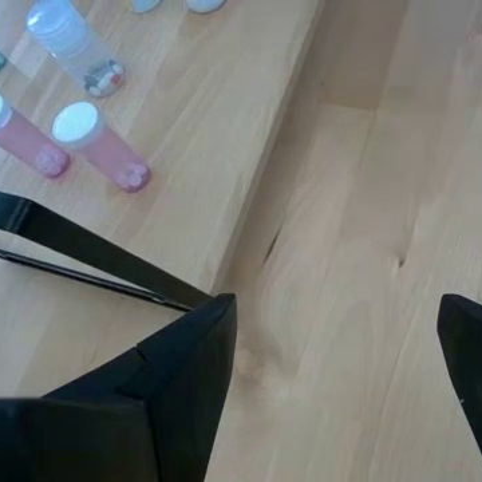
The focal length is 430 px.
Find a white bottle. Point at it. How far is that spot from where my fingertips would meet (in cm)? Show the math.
Where the fingertips would meet: at (337, 320), depth ≈ 11.0 cm
White bottle: at (59, 27), depth ≈ 27.3 cm
Forward = object depth − fingertip depth = 27.3 − 11.0 = 16.3 cm
Right of the fingertips ≈ -16.2 cm
Down from the fingertips ≈ -15.8 cm
Straight-line distance = √(forward² + right² + down²) = √(16.3² + (-16.2)² + (-15.8)²) = 27.9 cm
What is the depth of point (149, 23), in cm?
34.3
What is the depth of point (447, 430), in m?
0.242
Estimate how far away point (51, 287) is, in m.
0.325
